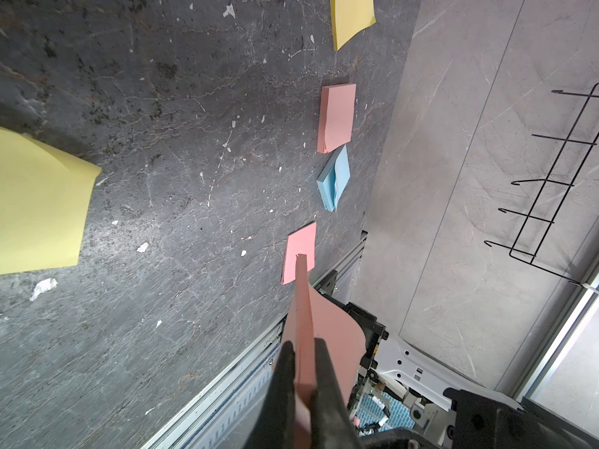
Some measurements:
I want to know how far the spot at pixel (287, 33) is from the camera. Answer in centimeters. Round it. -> ~22 cm
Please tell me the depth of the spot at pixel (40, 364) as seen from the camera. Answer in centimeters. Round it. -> ~15 cm
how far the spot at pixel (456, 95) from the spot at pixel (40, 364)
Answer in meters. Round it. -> ~0.74 m
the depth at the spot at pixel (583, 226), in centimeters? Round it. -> ~49 cm
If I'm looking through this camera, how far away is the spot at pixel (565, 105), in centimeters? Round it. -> ~46 cm
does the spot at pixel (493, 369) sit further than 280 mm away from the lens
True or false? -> true
